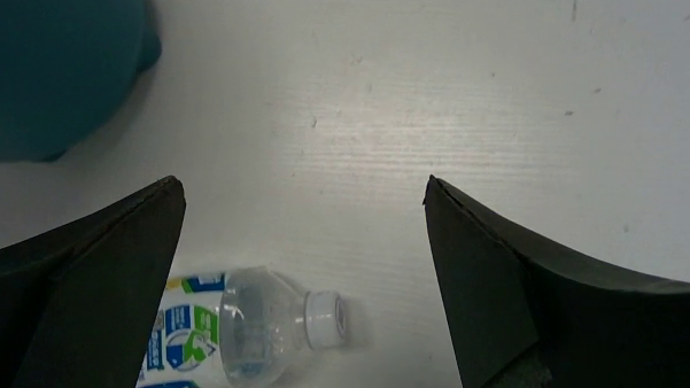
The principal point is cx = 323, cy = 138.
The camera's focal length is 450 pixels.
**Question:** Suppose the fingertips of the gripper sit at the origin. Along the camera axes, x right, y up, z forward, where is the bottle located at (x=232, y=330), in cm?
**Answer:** (-4.3, -8.8, 9.4)

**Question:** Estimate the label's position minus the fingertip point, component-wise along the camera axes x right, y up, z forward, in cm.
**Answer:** (-7.0, -10.5, 9.5)

